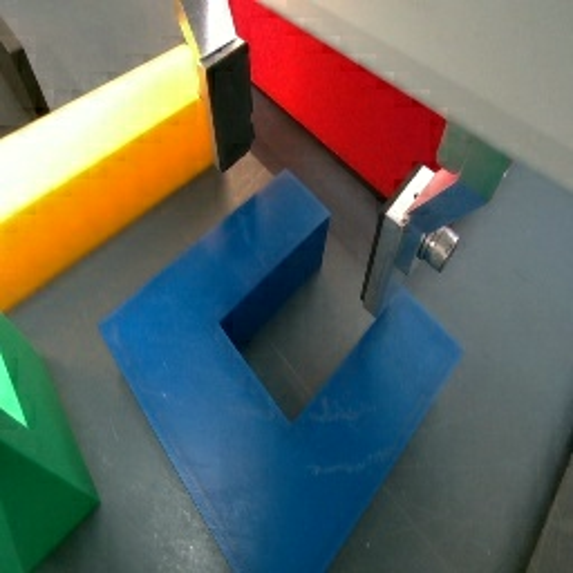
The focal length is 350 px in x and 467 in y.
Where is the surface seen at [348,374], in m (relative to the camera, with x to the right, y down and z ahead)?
(0.025, 0.024, 0.128)

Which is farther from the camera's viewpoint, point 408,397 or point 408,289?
point 408,289

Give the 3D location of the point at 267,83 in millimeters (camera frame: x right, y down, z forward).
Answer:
(-9, -103, 236)

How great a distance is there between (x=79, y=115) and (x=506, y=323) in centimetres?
22.7

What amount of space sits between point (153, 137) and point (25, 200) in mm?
60

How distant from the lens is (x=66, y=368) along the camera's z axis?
6.06 inches

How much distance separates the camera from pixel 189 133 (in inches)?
7.45

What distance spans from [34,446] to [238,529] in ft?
0.200

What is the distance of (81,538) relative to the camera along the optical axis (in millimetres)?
127

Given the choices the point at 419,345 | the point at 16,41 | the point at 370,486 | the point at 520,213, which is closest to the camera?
the point at 370,486

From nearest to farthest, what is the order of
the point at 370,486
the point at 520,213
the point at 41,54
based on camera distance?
the point at 370,486, the point at 520,213, the point at 41,54

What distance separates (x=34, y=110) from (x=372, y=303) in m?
0.196

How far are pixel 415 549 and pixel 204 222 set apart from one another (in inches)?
5.94

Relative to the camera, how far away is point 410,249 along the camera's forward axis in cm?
11.7

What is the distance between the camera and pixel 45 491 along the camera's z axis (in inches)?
4.05

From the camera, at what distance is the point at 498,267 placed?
190mm

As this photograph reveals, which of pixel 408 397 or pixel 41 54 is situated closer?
pixel 408 397

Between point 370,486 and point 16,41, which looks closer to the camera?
point 370,486

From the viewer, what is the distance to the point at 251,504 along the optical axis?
4.24 inches

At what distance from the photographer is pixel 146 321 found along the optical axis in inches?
5.22

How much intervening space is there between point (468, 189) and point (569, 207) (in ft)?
0.579

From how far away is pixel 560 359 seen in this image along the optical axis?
16.8cm

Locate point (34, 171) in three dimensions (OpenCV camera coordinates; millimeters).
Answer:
(-109, -38, 153)
